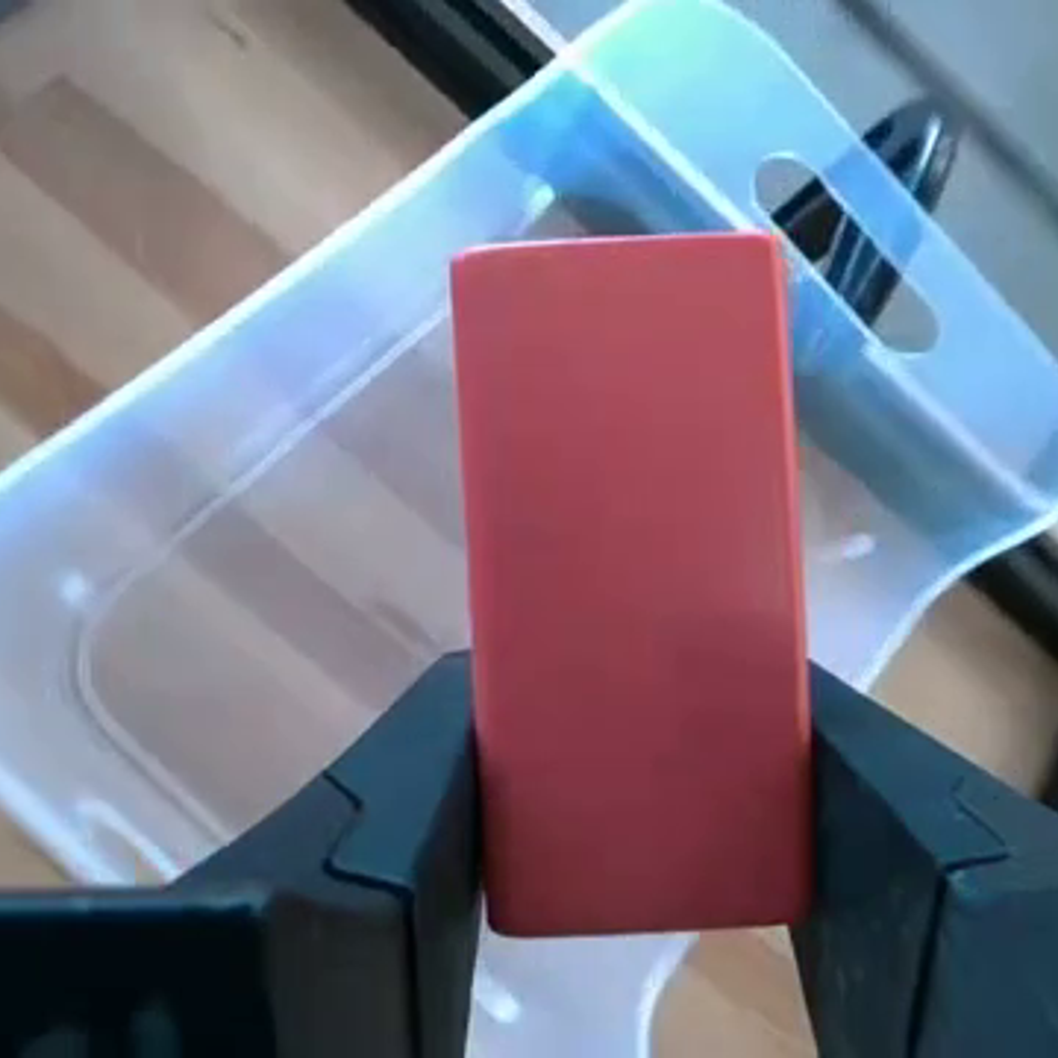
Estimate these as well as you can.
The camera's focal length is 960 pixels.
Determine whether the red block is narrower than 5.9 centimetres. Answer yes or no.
yes
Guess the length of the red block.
6.1 centimetres
